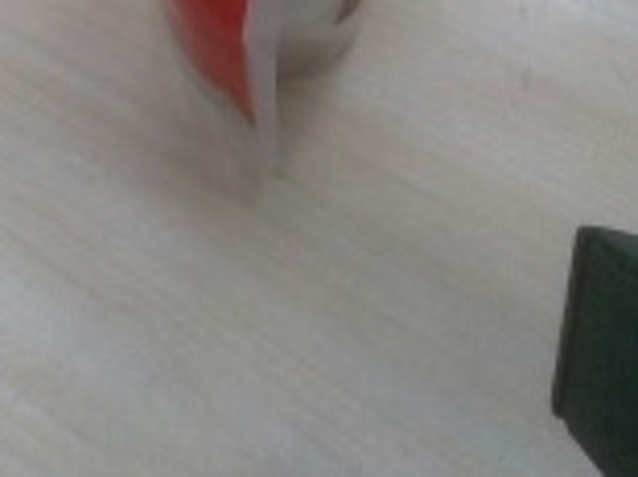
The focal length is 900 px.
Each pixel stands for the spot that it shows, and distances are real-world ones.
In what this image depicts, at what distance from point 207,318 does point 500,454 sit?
5.2cm

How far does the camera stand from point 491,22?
0.664ft

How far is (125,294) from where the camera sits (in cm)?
15.5

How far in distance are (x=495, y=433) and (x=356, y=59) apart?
8.3 centimetres

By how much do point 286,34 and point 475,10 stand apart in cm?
6.1

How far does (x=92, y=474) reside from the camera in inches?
5.42

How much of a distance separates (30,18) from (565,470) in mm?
136

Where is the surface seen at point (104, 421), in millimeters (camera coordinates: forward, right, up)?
(142, -35, -30)

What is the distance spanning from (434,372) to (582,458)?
0.086ft

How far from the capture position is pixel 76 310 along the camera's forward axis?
15.2 centimetres

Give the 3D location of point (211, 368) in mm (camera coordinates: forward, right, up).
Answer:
(150, -18, -22)

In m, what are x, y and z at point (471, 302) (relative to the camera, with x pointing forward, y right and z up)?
(0.164, 0.026, -0.011)

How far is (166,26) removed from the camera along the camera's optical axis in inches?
6.84

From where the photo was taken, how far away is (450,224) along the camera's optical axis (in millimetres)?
173

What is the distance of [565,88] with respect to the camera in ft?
0.639

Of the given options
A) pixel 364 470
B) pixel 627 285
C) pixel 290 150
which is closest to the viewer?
pixel 627 285

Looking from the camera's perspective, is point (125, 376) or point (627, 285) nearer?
point (627, 285)

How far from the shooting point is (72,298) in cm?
15.3

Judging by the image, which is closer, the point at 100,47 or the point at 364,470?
the point at 364,470

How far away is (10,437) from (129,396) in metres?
0.020

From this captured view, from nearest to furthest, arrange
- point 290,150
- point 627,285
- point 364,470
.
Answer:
point 627,285
point 364,470
point 290,150

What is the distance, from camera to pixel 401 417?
0.495 ft
